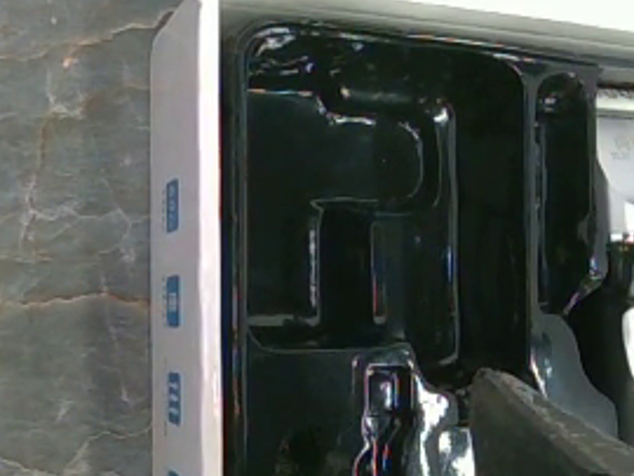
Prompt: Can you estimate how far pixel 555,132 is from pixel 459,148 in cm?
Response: ~3.4 cm

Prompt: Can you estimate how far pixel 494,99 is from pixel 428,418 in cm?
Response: ~11.1 cm

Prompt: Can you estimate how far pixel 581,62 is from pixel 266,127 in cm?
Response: ~10.9 cm

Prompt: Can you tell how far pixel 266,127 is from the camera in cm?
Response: ~31.5 cm

